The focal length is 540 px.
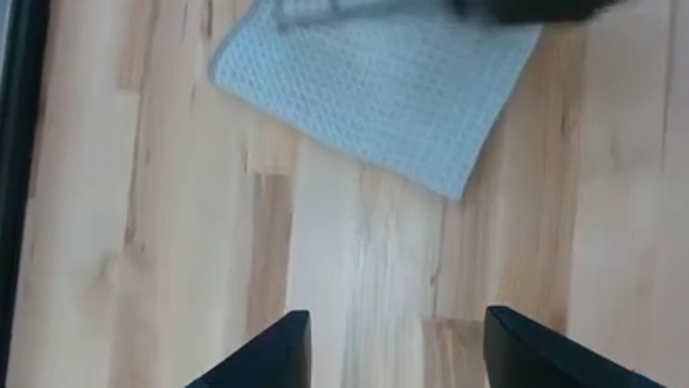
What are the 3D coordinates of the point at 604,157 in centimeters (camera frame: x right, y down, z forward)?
(15.0, -2.1, 31.3)

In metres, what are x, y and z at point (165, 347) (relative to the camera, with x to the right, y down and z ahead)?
(-0.126, 0.108, 0.372)

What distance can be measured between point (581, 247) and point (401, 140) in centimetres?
12.5

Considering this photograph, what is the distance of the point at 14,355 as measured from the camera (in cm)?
40.6

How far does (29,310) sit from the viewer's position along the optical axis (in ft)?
1.339

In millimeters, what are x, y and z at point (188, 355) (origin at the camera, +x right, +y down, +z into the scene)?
(-108, 112, 366)

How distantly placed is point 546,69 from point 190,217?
253 millimetres

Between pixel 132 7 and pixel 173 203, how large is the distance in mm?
158

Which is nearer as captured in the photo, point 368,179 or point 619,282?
point 619,282

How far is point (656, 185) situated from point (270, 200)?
23.5 centimetres

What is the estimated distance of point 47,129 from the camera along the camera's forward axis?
1.402 feet

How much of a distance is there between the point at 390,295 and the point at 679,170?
179 mm

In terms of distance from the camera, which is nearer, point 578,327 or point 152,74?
point 578,327

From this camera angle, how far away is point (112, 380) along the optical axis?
14.94 inches

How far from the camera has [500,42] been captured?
0.340 meters

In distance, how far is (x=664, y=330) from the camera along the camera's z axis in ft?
0.951

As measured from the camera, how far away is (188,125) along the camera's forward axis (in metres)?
0.392

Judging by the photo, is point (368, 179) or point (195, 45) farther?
point (195, 45)

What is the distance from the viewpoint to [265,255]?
36.1 centimetres

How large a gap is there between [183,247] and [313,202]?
0.101m

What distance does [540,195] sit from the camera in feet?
1.048
